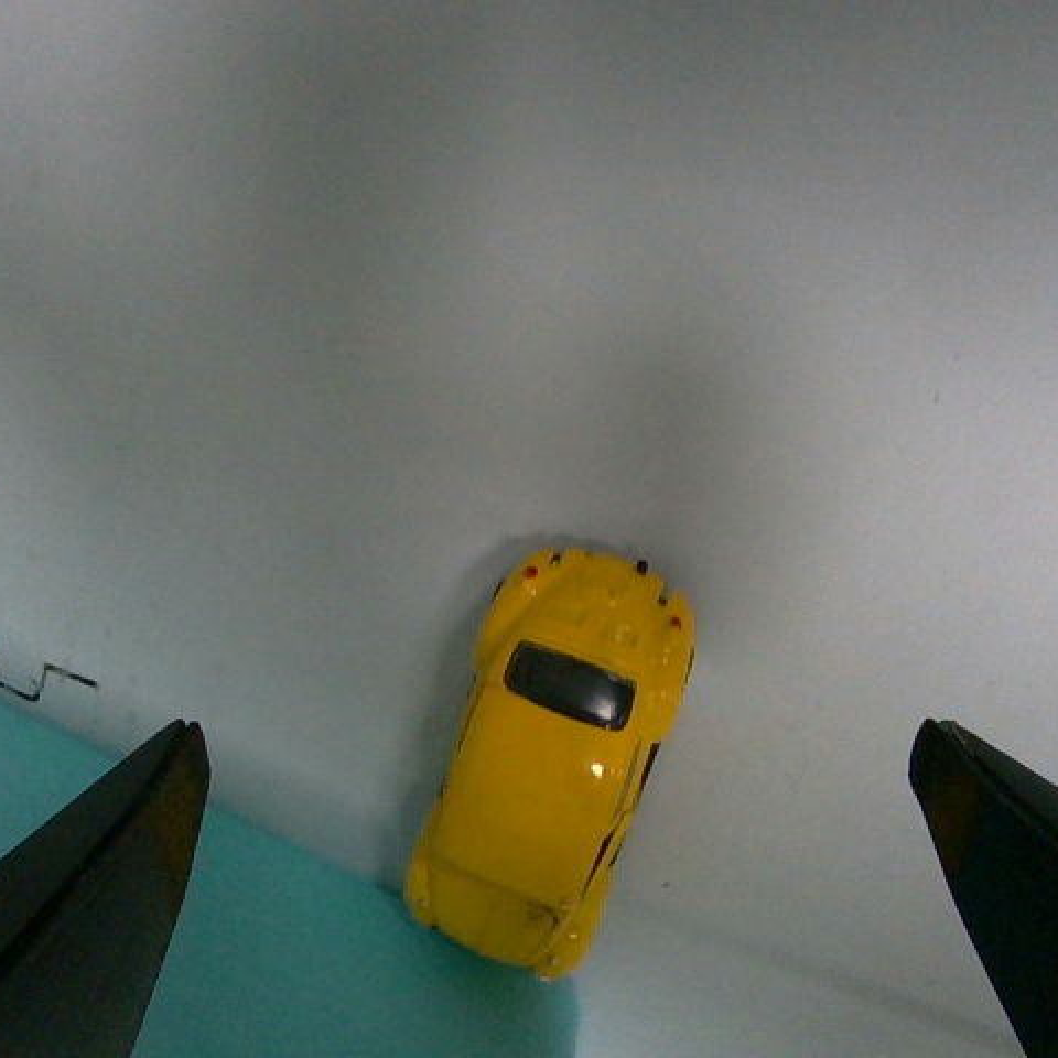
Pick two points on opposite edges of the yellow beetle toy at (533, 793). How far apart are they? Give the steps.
Real size ≈ 9.3 cm
Edges: (476, 953), (620, 556)
Size in the image = √((620 - 476)² + (953 - 556)²) = 422 px
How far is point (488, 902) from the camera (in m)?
0.186
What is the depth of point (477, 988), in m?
0.210
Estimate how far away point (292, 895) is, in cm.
22.1
